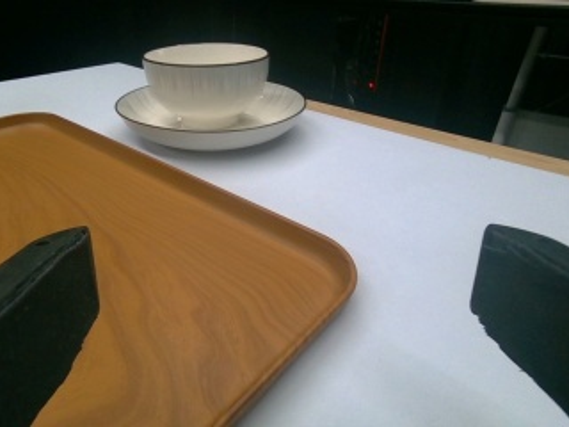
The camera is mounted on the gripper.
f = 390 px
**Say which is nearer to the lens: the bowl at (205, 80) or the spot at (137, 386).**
spot at (137, 386)

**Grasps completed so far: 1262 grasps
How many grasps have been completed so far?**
So far, 1262 grasps have been completed.

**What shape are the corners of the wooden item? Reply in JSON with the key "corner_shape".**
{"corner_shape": "rounded"}

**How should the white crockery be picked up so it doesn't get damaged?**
Gently, keeping it level

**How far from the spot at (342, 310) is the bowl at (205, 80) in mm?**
219

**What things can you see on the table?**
Wooden tray, white cup, saucer

